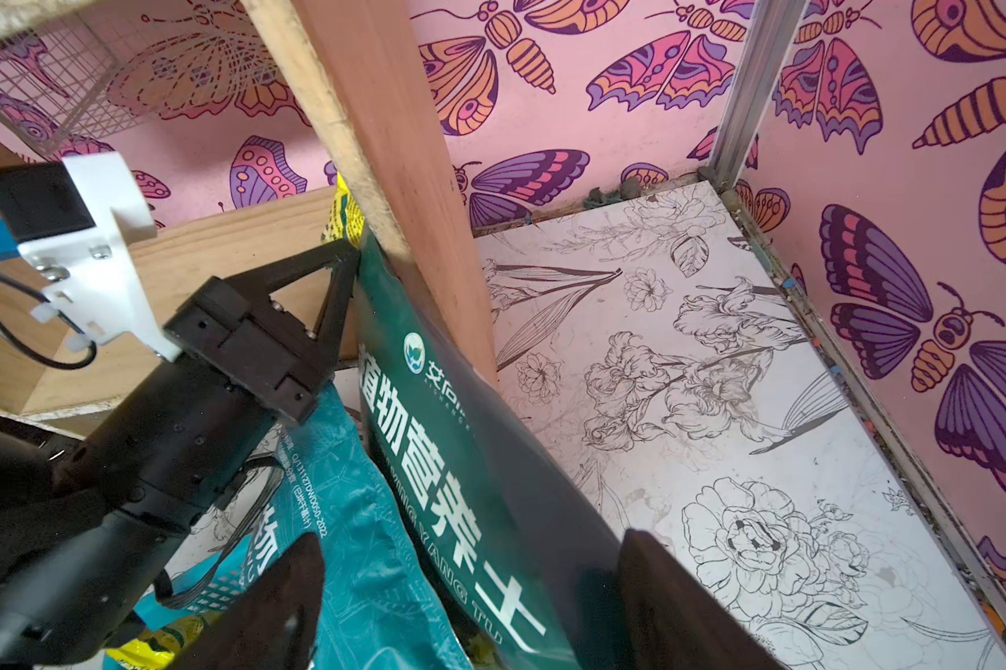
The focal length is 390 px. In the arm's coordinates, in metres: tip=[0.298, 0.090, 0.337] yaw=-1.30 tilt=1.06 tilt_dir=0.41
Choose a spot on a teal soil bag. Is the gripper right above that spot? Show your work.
Teal soil bag: pixel (352, 503)
Where the gripper would land: (557, 596)
Offset right in the image: about -0.094 m
Offset up in the image: about 0.034 m
Image right, in the arm's axes = (cos(yaw), sin(yaw)) = (cos(-1.30), sin(-1.30)) = (0.267, -0.964)
Image up, in the arm's axes = (-sin(yaw), cos(yaw)) = (0.964, 0.267)
Move = offset right * image right + offset up * image up = -0.094 * (0.267, -0.964) + 0.034 * (0.964, 0.267) = (0.008, 0.100) m
Goal = tip + move = (0.298, 0.090) + (0.008, 0.100) = (0.306, 0.190) m
Distance to move = sqrt(0.008^2 + 0.100^2) = 0.100 m
Lined up (within 0.02 m)? 0.100 >= 0.02, so no
